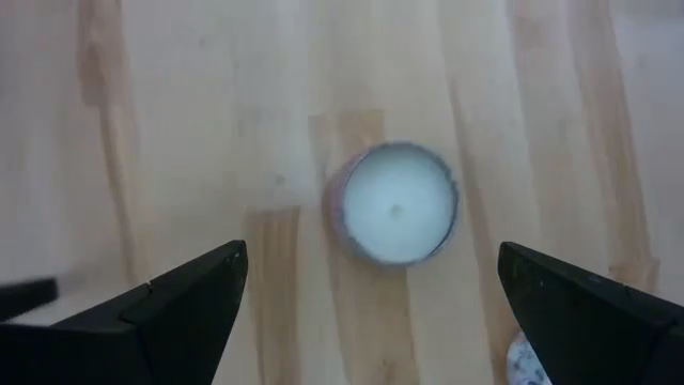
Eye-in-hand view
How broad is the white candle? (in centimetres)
Best guess: 5.6 cm.
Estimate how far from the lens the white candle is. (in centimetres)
About 15.9 cm from the camera.
